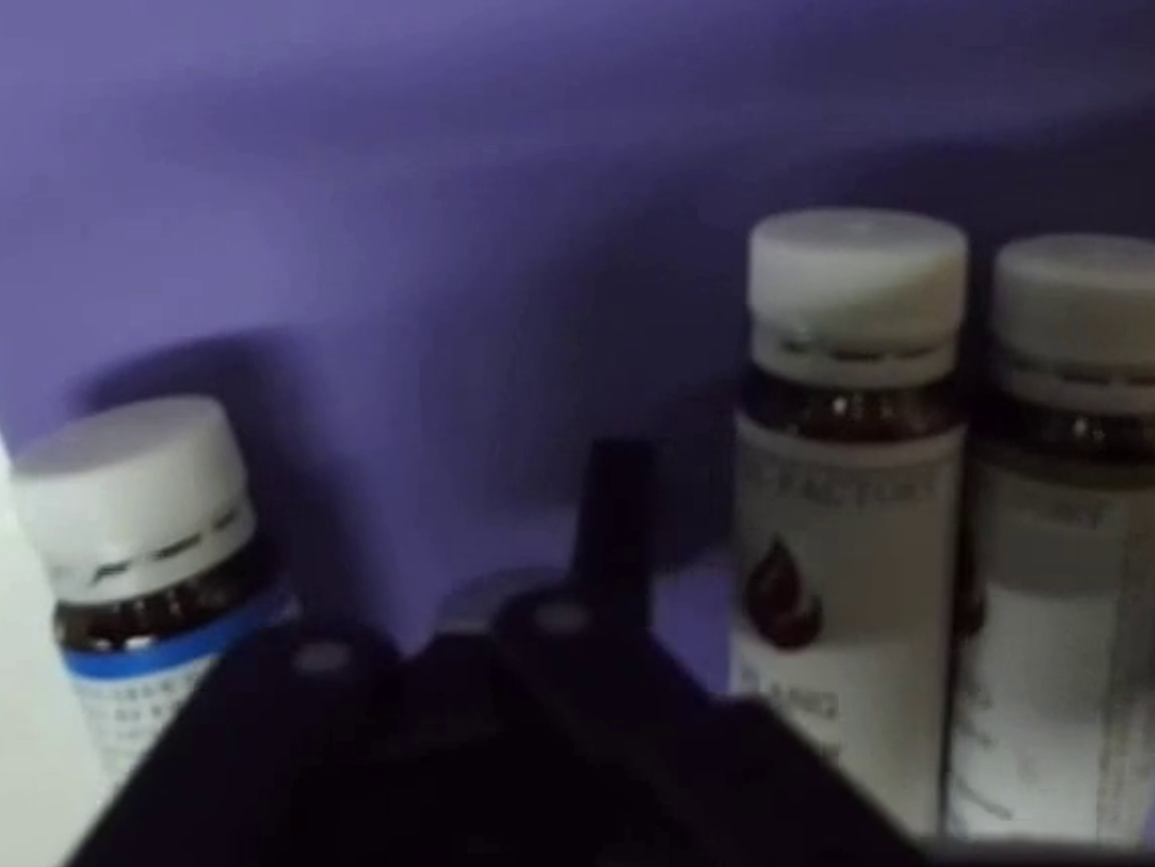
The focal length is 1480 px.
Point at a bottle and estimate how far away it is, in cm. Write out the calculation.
Pixel: (851, 400)
Edges: (736, 512), (953, 527)
Span in the image = √((953 - 736)² + (527 - 512)²) = 218 px
Physical span ≈ 2.3 cm
Distance = focal length × physical span / span in the image = 1480 × 2.3 / 218 = 15.6 cm
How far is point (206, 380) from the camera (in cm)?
16.3
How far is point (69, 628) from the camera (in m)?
0.148
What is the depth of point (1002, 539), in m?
0.160
